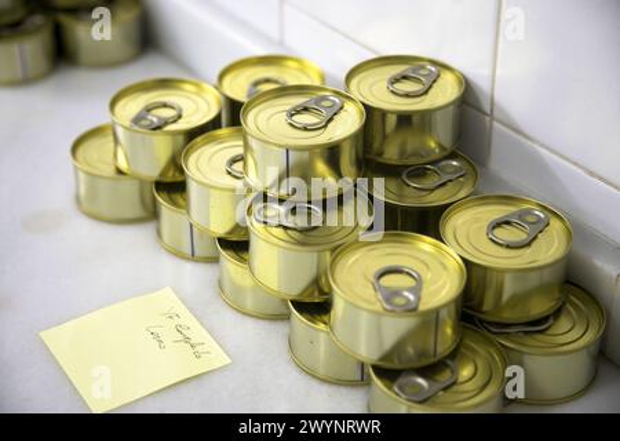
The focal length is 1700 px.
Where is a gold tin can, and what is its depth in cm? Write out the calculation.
Pixel: (396, 299)
Edges: (353, 243), (441, 357)
Size in pixels = √((441 - 353)² + (357 - 243)²) = 144 px
Real size ≈ 6.6 cm
Depth = focal length · real size / size in pixels = 1700 · 6.6 / 144 = 77.9 cm
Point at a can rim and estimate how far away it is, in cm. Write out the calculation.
Pixel: (407, 57)
Edges: (345, 76), (466, 87)
Size in pixels = √((466 - 345)² + (87 - 76)²) = 121 px
Real size ≈ 6.4 cm
Depth = focal length · real size / size in pixels = 1700 · 6.4 / 121 = 89.9 cm
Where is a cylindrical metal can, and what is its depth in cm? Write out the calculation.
Pixel: (445, 382)
Edges: (369, 400), (506, 367)
Size in pixels = √((506 - 369)² + (400 - 367)²) = 141 px
Real size ≈ 6.4 cm
Depth = focal length · real size / size in pixels = 1700 · 6.4 / 141 = 77.2 cm
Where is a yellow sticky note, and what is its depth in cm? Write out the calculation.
Pixel: (132, 349)
Edges: (58, 360), (211, 338)
Size in pixels = √((211 - 58)² + (360 - 338)²) = 155 px
Real size ≈ 7.6 cm
Depth = focal length · real size / size in pixels = 1700 · 7.6 / 155 = 83.4 cm
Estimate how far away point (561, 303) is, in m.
0.823
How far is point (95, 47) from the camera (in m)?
1.091
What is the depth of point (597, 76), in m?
0.808
